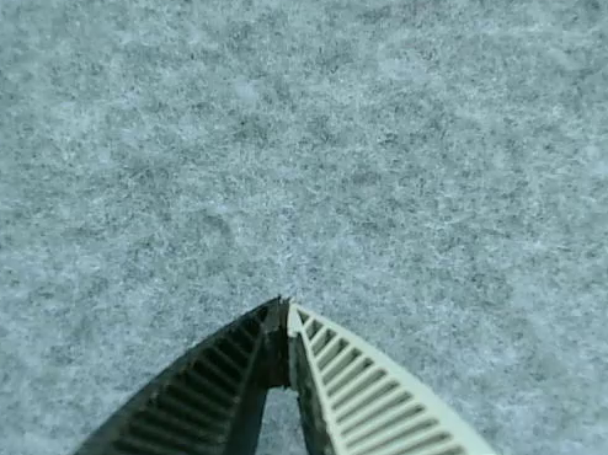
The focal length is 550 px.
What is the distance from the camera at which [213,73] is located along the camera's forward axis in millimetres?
141

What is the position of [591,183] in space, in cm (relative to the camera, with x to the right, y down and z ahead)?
(7.1, -1.1, 13.6)

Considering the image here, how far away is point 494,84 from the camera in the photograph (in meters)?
0.14

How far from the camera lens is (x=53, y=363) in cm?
13.4

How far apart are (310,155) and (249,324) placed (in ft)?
0.15

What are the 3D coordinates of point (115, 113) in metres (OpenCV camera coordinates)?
(-0.047, -0.028, 0.140)

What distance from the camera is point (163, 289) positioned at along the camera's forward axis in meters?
0.14

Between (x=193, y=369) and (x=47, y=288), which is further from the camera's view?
(x=47, y=288)

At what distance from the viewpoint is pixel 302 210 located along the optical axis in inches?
5.38

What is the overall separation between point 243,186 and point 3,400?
0.250ft

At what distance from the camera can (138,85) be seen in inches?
5.54

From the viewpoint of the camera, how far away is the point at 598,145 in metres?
0.14

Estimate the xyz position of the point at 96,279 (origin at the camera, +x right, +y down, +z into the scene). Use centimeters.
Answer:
(-5.0, 1.3, 13.6)

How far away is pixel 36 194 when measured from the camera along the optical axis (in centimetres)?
13.8

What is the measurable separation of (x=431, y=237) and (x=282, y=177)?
0.04 meters

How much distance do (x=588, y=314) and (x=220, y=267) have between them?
90 mm

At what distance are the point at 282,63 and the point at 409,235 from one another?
2.11 inches

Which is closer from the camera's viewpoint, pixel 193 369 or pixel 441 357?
pixel 193 369

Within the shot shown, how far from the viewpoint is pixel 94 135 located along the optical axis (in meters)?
0.14

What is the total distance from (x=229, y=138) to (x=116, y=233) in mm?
36
